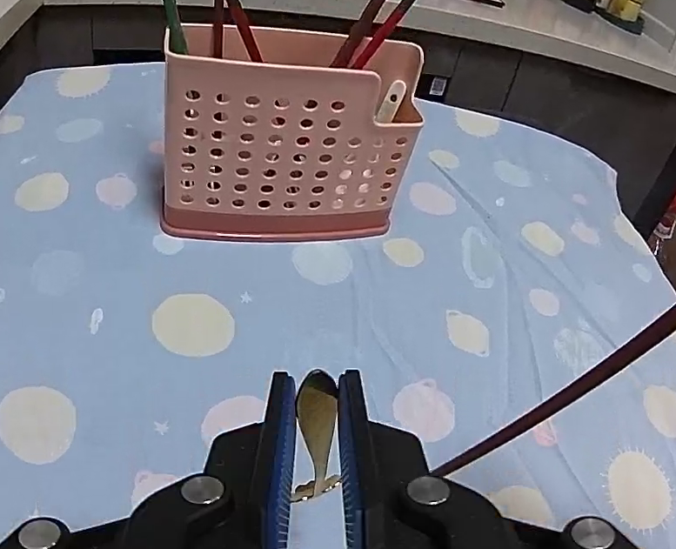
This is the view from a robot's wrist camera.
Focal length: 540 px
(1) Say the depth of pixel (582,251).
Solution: About 487mm from the camera.
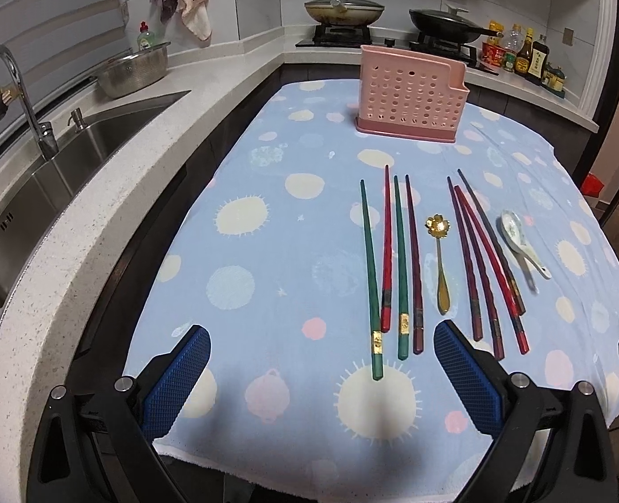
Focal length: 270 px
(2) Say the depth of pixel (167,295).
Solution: About 243mm from the camera.
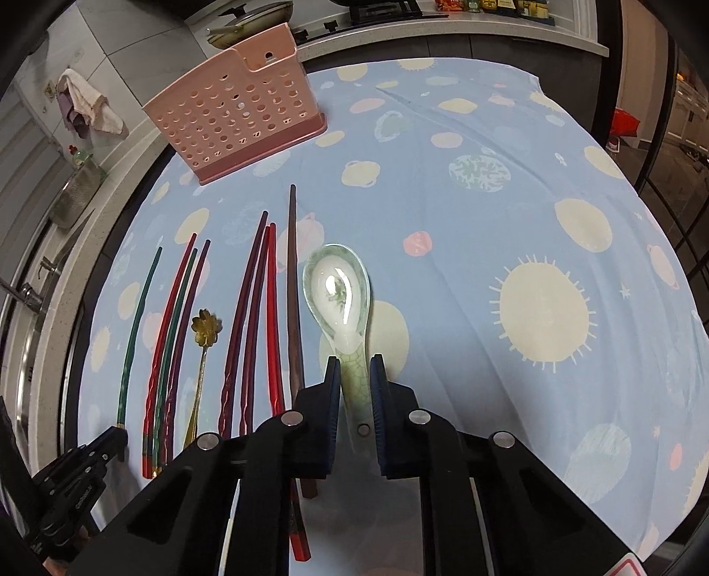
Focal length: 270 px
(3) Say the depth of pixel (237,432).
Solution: About 142mm from the camera.
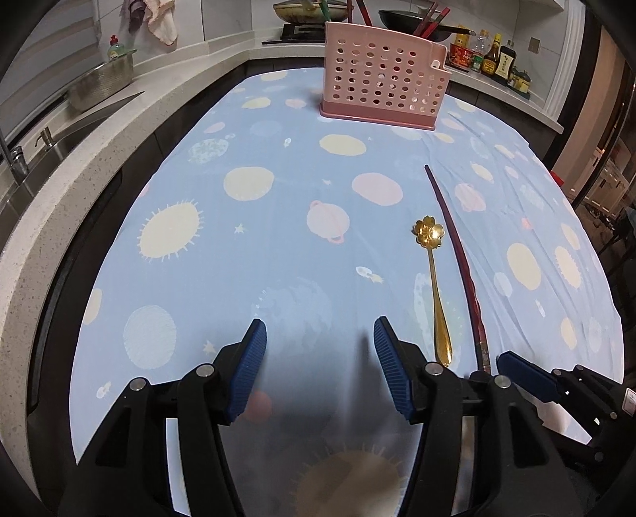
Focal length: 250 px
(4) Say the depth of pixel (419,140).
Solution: About 287mm from the camera.
